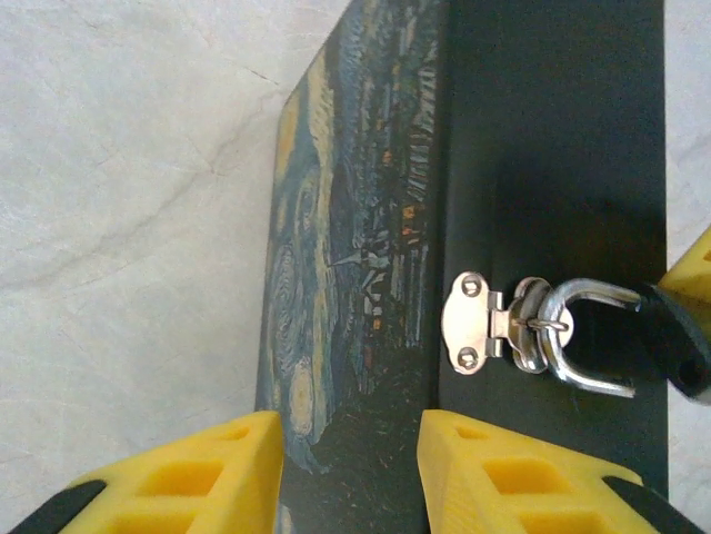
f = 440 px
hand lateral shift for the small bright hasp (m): 0.028 to the right
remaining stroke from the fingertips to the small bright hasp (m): 0.019
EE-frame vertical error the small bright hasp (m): 0.015 up
